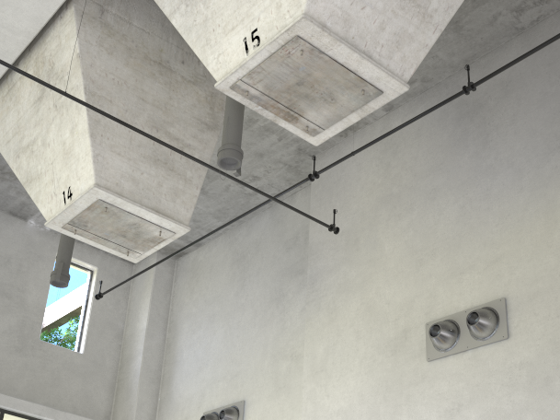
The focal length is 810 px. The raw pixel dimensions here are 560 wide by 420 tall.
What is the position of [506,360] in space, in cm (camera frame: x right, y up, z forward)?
(226, -151, 822)

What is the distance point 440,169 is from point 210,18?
407 centimetres

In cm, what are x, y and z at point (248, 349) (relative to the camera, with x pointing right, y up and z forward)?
(-48, -216, 1237)

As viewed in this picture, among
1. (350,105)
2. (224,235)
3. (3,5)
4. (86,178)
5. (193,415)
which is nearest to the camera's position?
(350,105)

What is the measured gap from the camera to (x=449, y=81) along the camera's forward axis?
1059 centimetres

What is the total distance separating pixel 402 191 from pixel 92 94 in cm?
412

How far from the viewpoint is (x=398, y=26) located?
668 cm

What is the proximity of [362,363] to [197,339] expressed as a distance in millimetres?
4587

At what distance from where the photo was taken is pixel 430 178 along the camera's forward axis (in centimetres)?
1013

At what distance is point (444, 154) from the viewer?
33.2ft

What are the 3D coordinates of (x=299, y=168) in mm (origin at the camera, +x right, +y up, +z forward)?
(285, 627, 12497)

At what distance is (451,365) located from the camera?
870 centimetres

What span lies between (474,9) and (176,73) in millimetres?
3482

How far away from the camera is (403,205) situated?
10309 mm

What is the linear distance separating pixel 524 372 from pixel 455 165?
2.85 meters

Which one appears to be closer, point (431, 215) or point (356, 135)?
point (431, 215)

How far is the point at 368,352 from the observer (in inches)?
383

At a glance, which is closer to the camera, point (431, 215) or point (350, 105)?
point (350, 105)

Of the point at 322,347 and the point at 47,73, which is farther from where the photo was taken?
the point at 322,347

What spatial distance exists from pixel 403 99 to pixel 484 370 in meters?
4.12

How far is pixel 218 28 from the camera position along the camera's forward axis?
7002 mm

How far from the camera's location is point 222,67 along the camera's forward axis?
272 inches

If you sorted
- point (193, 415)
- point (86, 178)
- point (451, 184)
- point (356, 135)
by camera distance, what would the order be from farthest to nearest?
point (193, 415)
point (356, 135)
point (451, 184)
point (86, 178)
